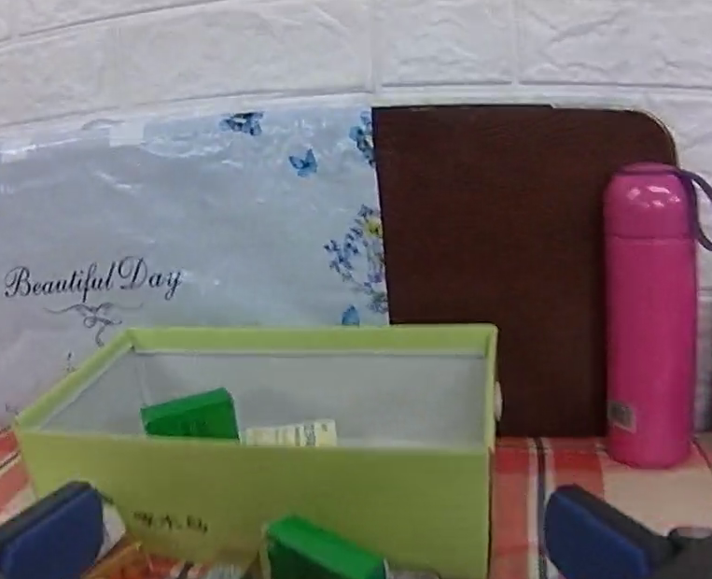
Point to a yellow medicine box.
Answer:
(292,434)

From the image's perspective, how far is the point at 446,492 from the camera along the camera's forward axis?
1.090 feet

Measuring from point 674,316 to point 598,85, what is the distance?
0.569ft

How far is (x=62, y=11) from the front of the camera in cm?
50.9

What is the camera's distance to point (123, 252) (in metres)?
0.530

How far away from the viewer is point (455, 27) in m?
0.472

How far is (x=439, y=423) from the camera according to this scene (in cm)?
49.3

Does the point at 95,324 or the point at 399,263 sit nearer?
the point at 399,263

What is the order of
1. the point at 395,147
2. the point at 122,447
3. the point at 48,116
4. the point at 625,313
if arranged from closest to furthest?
the point at 122,447
the point at 625,313
the point at 395,147
the point at 48,116

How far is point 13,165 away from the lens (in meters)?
0.526

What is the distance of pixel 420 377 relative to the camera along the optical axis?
0.486m

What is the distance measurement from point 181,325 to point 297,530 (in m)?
0.256

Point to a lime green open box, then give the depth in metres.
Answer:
(264,472), 0.348 metres

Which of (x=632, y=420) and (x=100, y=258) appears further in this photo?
(x=100, y=258)

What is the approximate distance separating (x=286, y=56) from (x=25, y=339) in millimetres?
334

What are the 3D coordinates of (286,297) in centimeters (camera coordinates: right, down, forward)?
(-5.2, 0.6, 51.9)

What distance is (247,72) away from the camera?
503mm

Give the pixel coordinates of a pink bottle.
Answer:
(651, 313)

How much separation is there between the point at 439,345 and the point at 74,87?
1.179 feet

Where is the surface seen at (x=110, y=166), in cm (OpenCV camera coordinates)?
(-19.0, -9.7, 51.3)
